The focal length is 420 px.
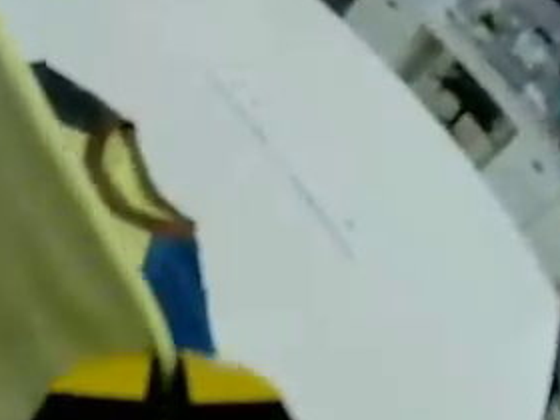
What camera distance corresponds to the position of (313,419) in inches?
12.93

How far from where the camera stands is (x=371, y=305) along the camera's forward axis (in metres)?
0.450

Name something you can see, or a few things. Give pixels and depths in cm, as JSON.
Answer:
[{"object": "blue template", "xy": [177, 293], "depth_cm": 31.4}]

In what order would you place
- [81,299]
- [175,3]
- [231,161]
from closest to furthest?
1. [81,299]
2. [231,161]
3. [175,3]

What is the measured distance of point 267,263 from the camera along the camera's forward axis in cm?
39.6

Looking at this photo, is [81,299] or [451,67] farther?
[451,67]

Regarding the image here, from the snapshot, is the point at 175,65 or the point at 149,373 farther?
the point at 175,65

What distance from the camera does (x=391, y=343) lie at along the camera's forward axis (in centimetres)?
43.6

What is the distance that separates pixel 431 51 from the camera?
250.6cm

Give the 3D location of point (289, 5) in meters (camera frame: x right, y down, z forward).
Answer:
(0.041, -0.458, 0.880)

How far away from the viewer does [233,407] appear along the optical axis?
0.089 metres

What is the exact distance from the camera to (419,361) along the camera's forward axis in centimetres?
44.9

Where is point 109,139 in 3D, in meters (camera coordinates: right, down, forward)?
(-0.156, -0.064, 0.358)

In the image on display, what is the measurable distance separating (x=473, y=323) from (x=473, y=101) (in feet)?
9.212

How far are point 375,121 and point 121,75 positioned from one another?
1.528ft

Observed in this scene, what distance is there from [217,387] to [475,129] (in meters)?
3.498

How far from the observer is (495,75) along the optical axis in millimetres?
2557

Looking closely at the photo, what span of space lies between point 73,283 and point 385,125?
699 mm
